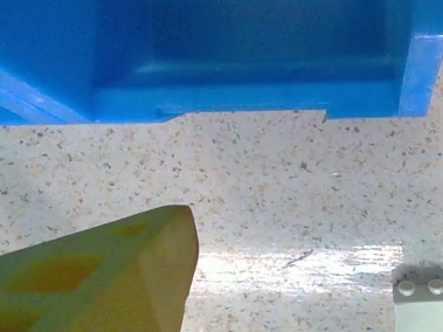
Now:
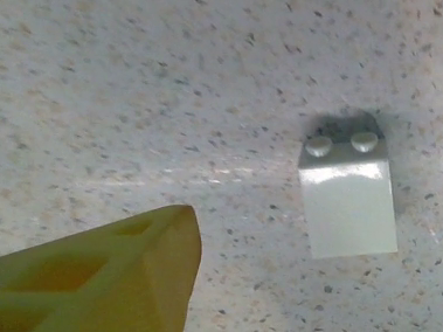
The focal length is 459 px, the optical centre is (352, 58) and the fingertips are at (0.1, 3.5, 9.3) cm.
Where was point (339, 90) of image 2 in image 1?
[419, 249]
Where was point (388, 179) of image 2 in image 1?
out of view
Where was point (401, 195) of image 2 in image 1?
out of view
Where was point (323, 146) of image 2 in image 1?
[410, 289]
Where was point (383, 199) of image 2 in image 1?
out of view
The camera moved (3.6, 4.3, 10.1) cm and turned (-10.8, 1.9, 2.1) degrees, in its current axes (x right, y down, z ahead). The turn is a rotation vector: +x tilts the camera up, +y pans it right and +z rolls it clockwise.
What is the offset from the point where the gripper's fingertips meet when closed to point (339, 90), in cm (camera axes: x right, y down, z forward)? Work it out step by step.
Match in image 1: (419, 249)
Lens distortion: small
Without the rotation = (419, 249) rotated by (10.8, -1.9, -2.1) degrees = (405, 151)
Shift in x = 405 - 339 = 66 px
Pixels from centre = 405 - 352 = 53 px
Depth = (focal length · move right - pixels from centre · move ahead) / shift = (459 · 3.6 - 53 · 10.1) / 66 = (1652.4 - 535.3) / 66 = 1117.1 / 66 = 16.9 cm
Right of the camera = (x - centre x) · depth / focal length = (339 - 352) · 16.9 / 459 = -0.5 cm
Down from the camera = (y - centre y) · depth / focal length = (90 - 58) · 16.9 / 459 = 1.2 cm
From the fingertips = (right, down, depth) - fingertips = (-0.5, 1.2, 16.9) - (0.1, 3.5, 9.3) = (-0.6, -2.3, 7.6) cm
If I closed now, would that point be between the fingertips? no
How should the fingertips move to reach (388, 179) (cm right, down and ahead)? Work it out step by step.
Match in image 1: out of view, so can't triangulate
Estimated depth ≈ 15.6 cm
Right of the camera = (x - centre x) · depth / focal length = (388 - 352) · 15.6 / 459 = 1.2 cm
Down from the camera = (y - centre y) · depth / focal length = (179 - 58) · 15.6 / 459 = 4.1 cm
From the fingertips = (right, down, depth) - fingertips = (1.2, 4.1, 15.6) - (0.1, 3.5, 9.3) = (1.1, 0.6, 6.3) cm
If I closed now, would that point be between the fingertips? no
